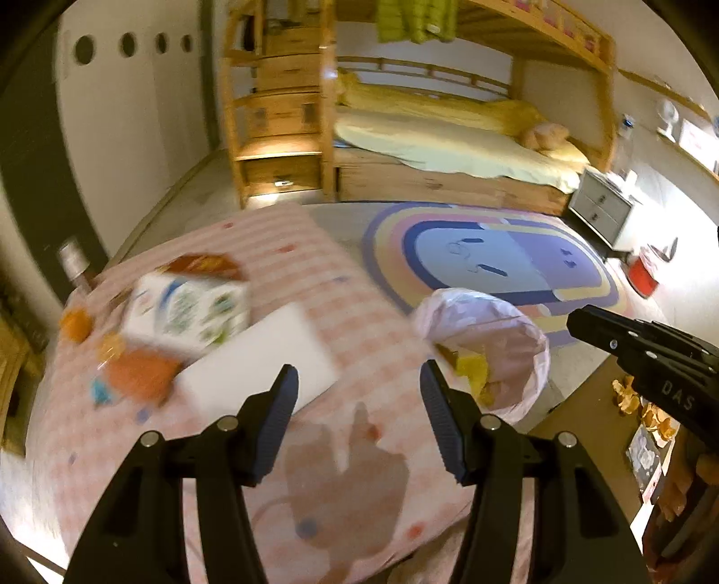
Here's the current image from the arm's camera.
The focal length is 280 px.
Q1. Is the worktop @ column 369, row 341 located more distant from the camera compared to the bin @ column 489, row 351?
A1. no

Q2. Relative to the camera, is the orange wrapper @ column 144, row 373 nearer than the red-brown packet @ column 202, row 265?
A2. yes

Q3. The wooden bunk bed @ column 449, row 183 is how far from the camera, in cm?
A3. The camera is 126.2 centimetres from the wooden bunk bed @ column 449, row 183.

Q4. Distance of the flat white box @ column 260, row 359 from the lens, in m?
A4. 0.175 metres, roughly.

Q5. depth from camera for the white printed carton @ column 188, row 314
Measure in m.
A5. That's 0.200 metres.

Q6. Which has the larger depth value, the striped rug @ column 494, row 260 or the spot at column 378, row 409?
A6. The farther one is the striped rug @ column 494, row 260.

